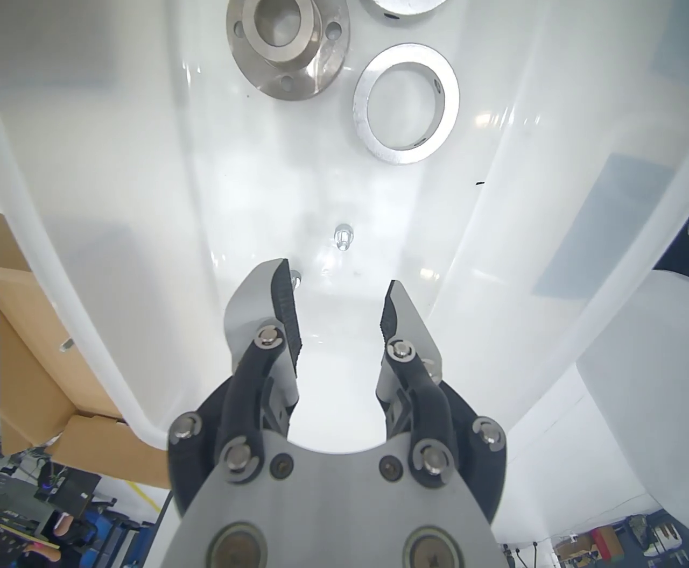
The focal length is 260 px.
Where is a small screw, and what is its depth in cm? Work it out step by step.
Location: (342, 238)
Edges: (343, 223), (343, 250)
Size in the image = 250 − 223 = 27 px
Real size ≈ 1.9 cm
Depth = focal length × real size ÷ size in the image = 260 × 1.9 ÷ 27 = 18.3 cm
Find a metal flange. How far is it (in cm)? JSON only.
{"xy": [287, 46], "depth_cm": 10.2}
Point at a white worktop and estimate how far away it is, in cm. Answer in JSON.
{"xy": [161, 189], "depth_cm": 16.2}
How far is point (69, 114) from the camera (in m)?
0.138
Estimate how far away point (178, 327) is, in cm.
23.3
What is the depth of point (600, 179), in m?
0.140
